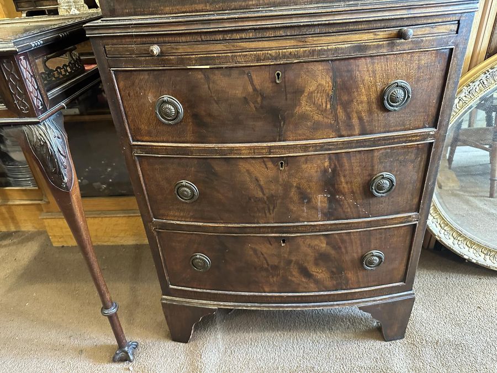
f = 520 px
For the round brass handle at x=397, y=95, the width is 4.4 centimeters.
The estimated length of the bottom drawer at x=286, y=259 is 47.6 centimeters.
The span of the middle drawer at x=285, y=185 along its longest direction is 49.5 centimeters.
